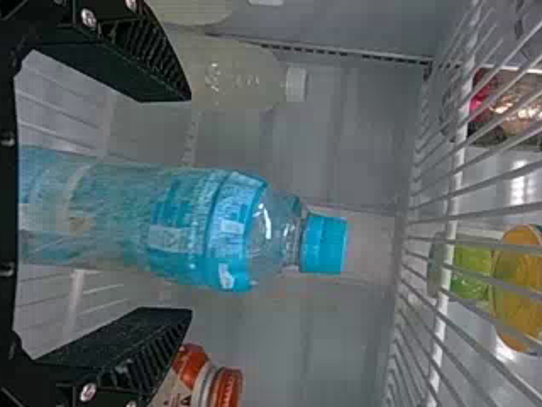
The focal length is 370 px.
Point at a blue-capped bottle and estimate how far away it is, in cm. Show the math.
Location: (197, 224)
Endpoints: (174, 279), (187, 168)
Size in the image = √((187 - 174)² + (279 - 168)²) = 112 px
Actual size ≈ 5.6 cm
Distance = focal length · actual size / size in the image = 370 · 5.6 / 112 = 18.5 cm
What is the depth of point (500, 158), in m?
0.46
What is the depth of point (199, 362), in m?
0.31
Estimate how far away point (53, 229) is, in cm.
17.3
